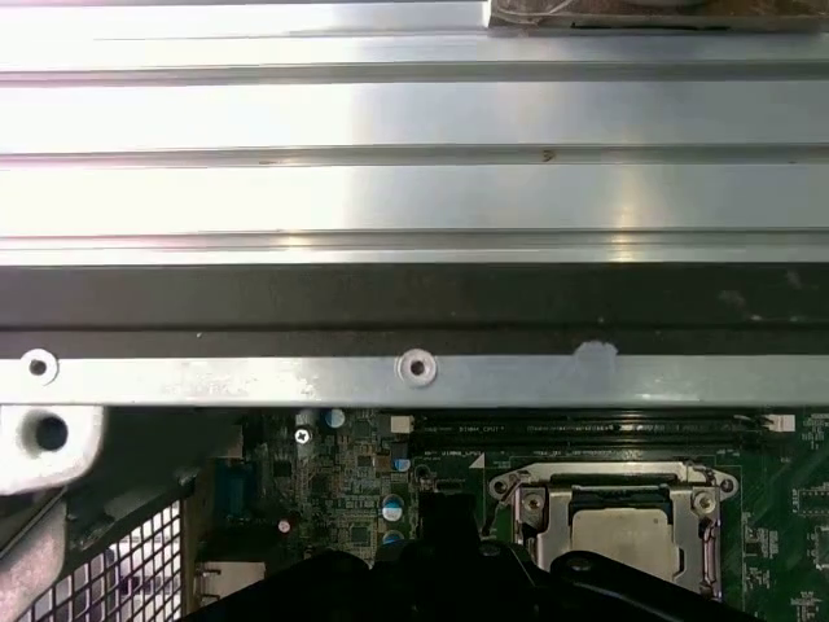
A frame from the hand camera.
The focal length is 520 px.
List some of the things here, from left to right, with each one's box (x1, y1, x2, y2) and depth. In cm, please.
1. metal mesh grille: [18, 501, 183, 622]; 15.1 cm
2. green motherboard: [215, 409, 829, 622]; 21.4 cm
3. black RAM slot: [411, 411, 772, 452]; 21.2 cm

